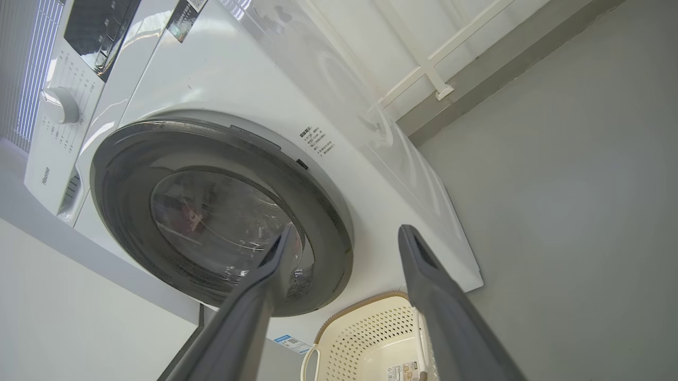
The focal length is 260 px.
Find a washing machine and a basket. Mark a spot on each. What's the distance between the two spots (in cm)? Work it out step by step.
Washing machine: pixel (217, 138), depth ≈ 32.6 cm
Basket: pixel (373, 340), depth ≈ 60.8 cm
Offset across the image ≈ 49.0 cm
Depth offset = 60.8 - 32.6 = 28.2 cm
Straight-line distance = sqrt(offset across the image^2 + depth offset^2) = sqrt(49.0^2 + 28.2^2) = 56.5 cm
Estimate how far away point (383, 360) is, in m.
0.587
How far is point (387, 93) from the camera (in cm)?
109.0
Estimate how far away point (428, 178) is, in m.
0.651
